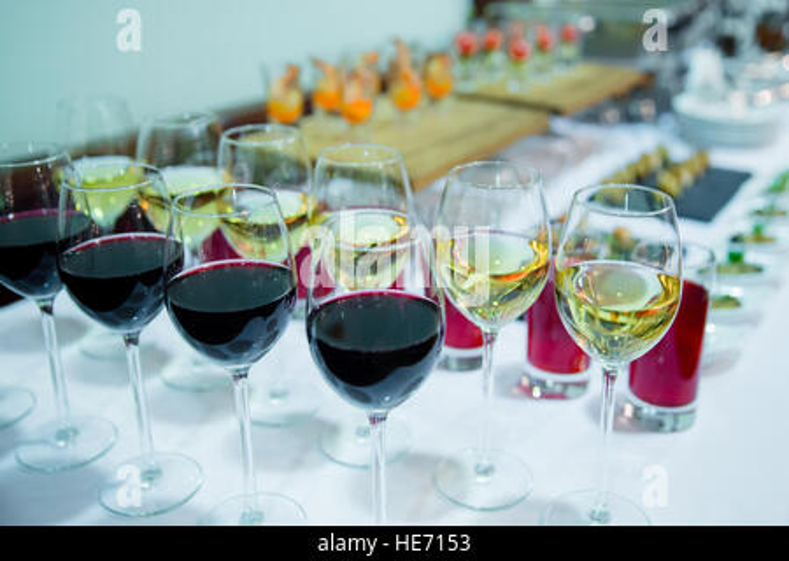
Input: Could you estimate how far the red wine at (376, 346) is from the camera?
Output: ~65.4 cm
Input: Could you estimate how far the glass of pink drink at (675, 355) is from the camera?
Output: ~79.9 cm
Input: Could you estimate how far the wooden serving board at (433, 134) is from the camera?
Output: ~137.4 cm
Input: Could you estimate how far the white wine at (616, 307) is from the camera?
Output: ~69.6 cm
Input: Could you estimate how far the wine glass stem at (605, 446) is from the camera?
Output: ~72.6 cm
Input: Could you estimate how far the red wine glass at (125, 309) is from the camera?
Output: ~73.3 cm
